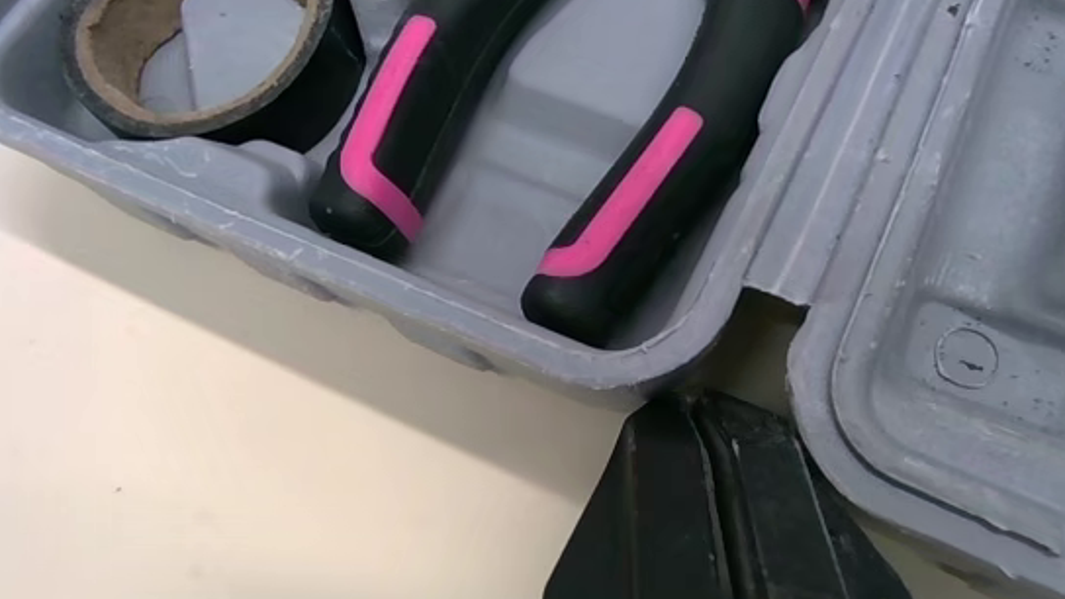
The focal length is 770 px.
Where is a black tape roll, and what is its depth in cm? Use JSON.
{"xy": [202, 24], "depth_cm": 11.9}
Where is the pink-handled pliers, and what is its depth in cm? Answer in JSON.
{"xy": [654, 167], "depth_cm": 9.2}
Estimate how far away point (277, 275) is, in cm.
10.5
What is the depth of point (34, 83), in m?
0.11
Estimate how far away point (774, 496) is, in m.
0.07
